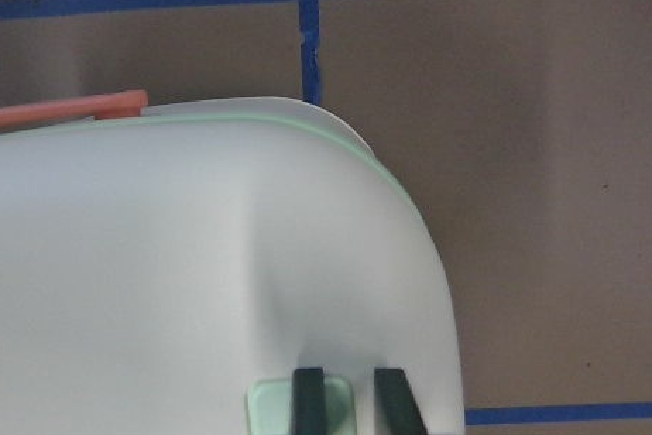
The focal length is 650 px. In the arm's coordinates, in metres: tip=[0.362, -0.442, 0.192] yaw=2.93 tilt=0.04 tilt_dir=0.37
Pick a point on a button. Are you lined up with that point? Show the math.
Button: at (266, 411)
Where the gripper would land: (348, 402)
Error right in the image ≈ -0.022 m
Error up in the image ≈ -0.003 m
Image right, in the arm's axes = (cos(yaw), sin(yaw)) = (cos(2.93), sin(2.93)) = (-0.978, 0.210)
Image up, in the arm's axes = (-sin(yaw), cos(yaw)) = (-0.210, -0.978)
Move = error right × image right + error up × image up = -0.022 × (-0.978, 0.210) + (-0.003) × (-0.210, -0.978) = (0.022, -0.002) m
Goal = tip + move = (0.362, -0.442) + (0.022, -0.002) = (0.384, -0.444) m
Length of the move = √(0.022² + (-0.002)²) = 0.022 m
Lined up (within 0.02 m)? 0.022 ≥ 0.02, so no
